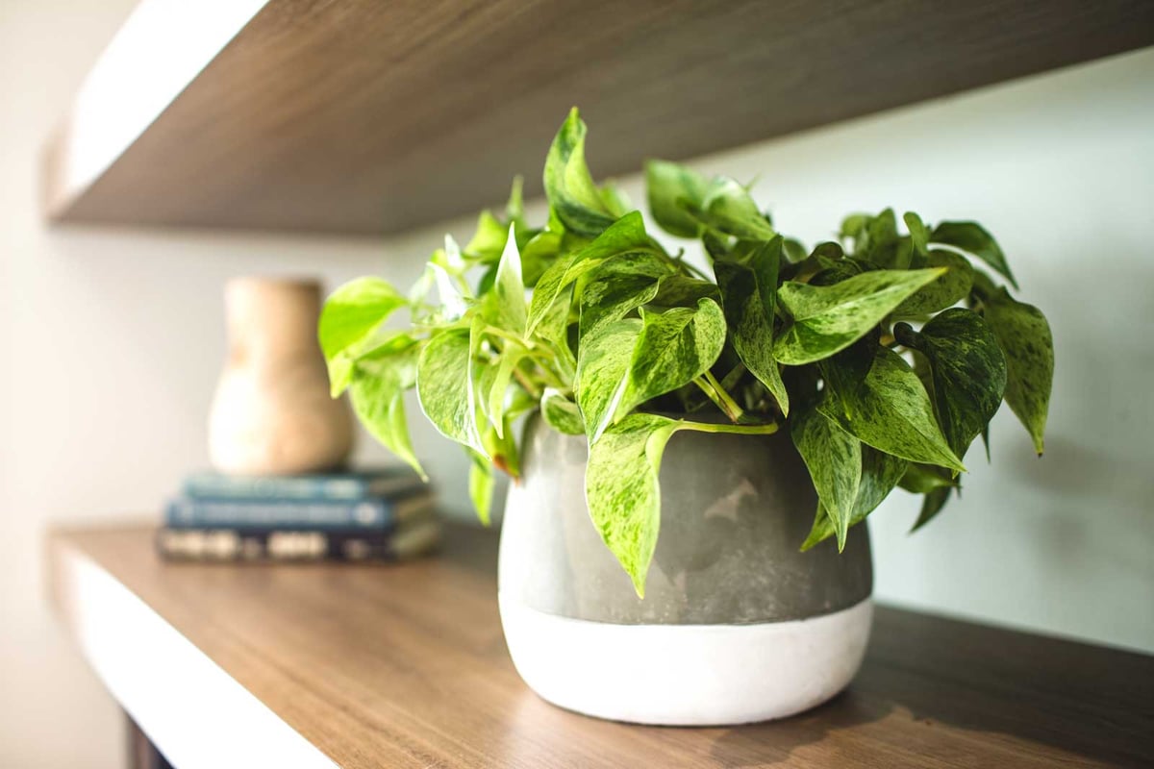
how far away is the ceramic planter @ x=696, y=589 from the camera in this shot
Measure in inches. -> 24.9 inches
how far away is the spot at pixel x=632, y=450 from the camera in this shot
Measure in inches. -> 23.1 inches
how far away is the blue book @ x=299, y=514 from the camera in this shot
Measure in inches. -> 41.7 inches
